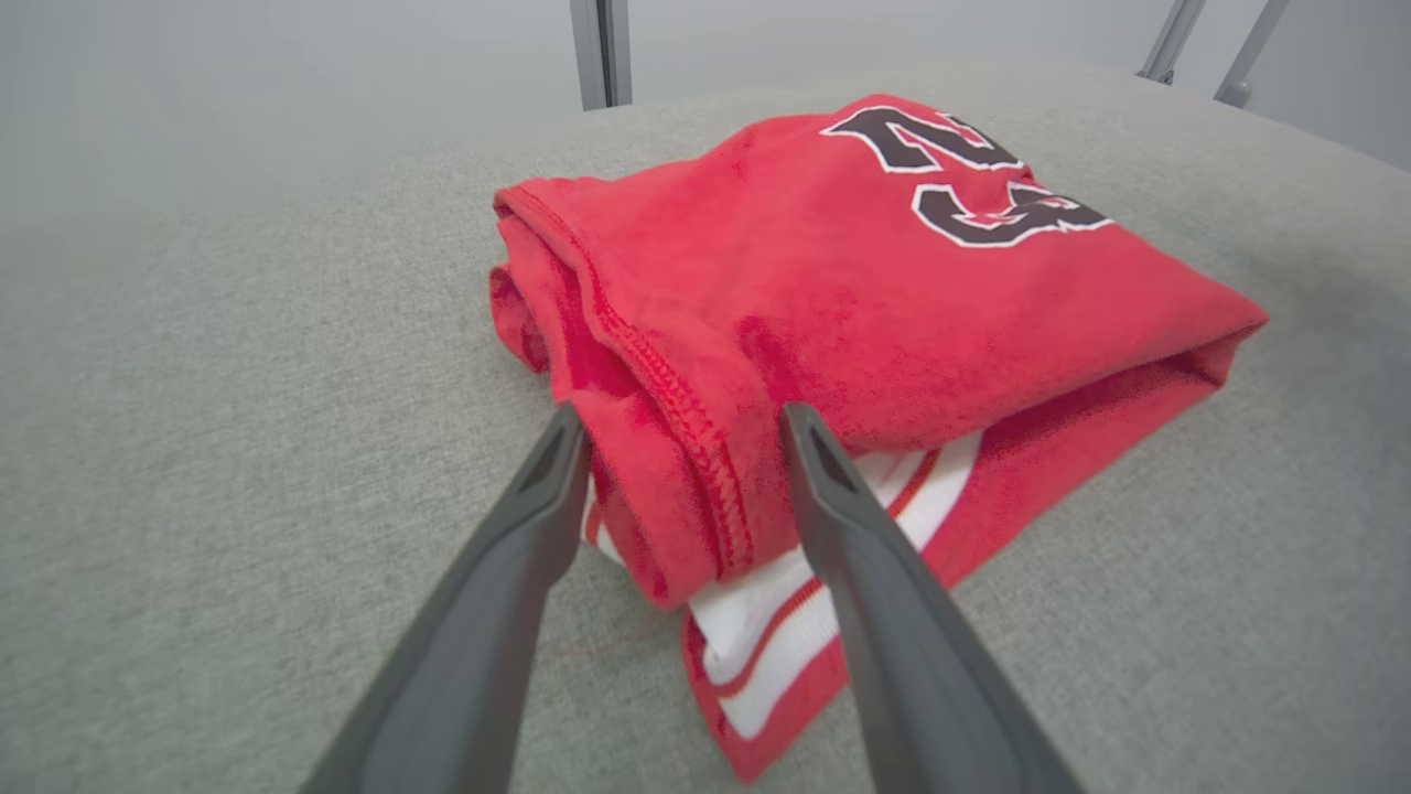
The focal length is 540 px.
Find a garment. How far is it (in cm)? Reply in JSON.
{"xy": [844, 266], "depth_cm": 14.6}
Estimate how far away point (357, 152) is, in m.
0.565
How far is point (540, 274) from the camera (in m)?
0.144
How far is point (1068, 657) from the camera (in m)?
0.123
